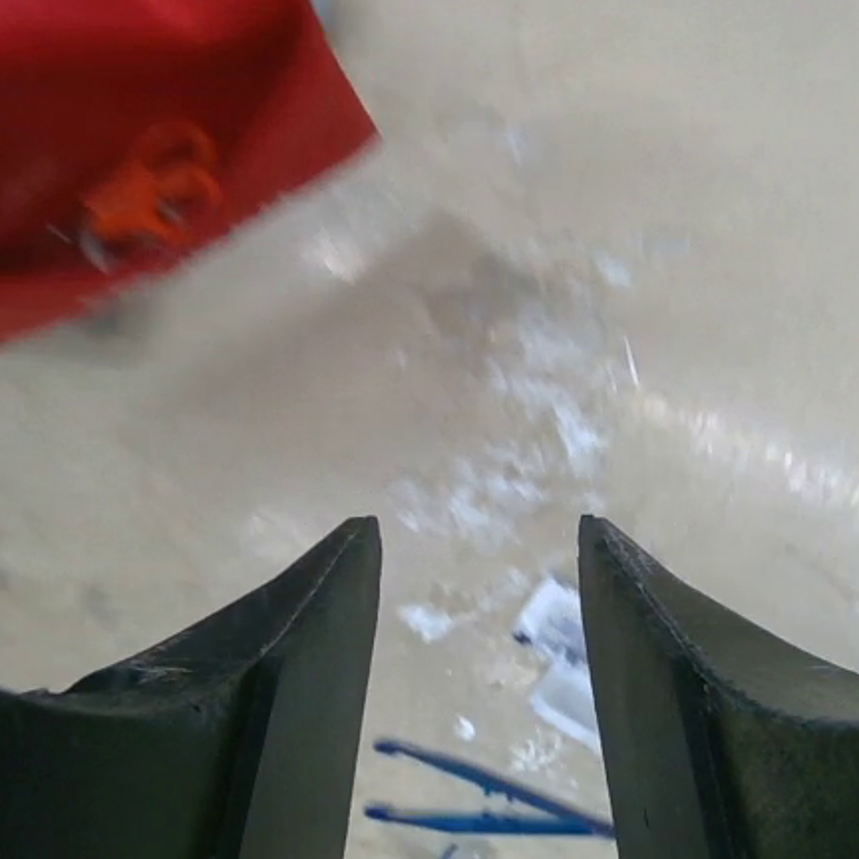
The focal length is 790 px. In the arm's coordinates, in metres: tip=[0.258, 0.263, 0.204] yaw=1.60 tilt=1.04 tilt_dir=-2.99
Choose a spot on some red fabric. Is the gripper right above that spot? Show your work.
Red fabric: pixel (10, 96)
Where the gripper would land: (570, 550)
Error right in the picture ≈ -0.108 m
Error up in the picture ≈ 0.100 m
Picture right, in the arm's axes = (cos(yaw), sin(yaw)) = (cos(1.60), sin(1.60)) = (-0.029, 1.000)
Picture up, in the arm's axes = (-sin(yaw), cos(yaw)) = (-1.000, -0.029)
Move = error right × picture right + error up × picture up = -0.108 × (-0.029, 1.000) + 0.100 × (-1.000, -0.029) = (-0.097, -0.111) m
New position = tip + move = (0.258, 0.263) + (-0.097, -0.111) = (0.161, 0.152) m
Distance to move = √((-0.097)² + (-0.111)²) = 0.147 m
Lined up (within 0.02 m)? 0.147 ≥ 0.02, so no
